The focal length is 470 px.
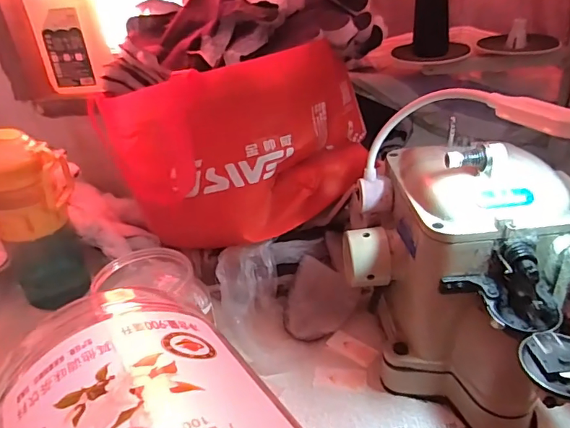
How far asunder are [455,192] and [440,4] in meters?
0.394

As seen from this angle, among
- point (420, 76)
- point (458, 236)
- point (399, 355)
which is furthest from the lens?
point (420, 76)

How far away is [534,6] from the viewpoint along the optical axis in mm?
716

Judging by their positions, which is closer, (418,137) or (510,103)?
(510,103)

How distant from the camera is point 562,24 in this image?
69.9 centimetres

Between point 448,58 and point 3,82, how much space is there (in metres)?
0.689

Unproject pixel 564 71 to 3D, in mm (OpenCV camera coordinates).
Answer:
(440, -223, 715)

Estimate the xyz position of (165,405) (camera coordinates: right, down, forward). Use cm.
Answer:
(-3.0, 4.8, 11.8)

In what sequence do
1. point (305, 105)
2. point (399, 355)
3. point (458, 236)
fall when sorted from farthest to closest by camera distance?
1. point (305, 105)
2. point (399, 355)
3. point (458, 236)

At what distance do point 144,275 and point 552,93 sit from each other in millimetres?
685

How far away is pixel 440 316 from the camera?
442 mm

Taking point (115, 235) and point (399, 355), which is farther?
point (115, 235)

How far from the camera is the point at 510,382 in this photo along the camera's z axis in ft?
1.356

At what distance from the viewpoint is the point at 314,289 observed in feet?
1.891

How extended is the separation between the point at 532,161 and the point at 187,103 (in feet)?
1.160

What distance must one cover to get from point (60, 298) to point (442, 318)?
1.672ft

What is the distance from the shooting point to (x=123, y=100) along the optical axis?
542 mm

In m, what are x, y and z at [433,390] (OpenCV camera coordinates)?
(0.155, 0.183, 0.482)

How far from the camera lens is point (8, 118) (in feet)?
2.518

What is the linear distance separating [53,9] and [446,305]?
2.353 feet

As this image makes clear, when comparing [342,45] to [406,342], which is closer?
[406,342]

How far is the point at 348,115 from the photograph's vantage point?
61.6 centimetres

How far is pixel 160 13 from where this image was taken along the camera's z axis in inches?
26.25
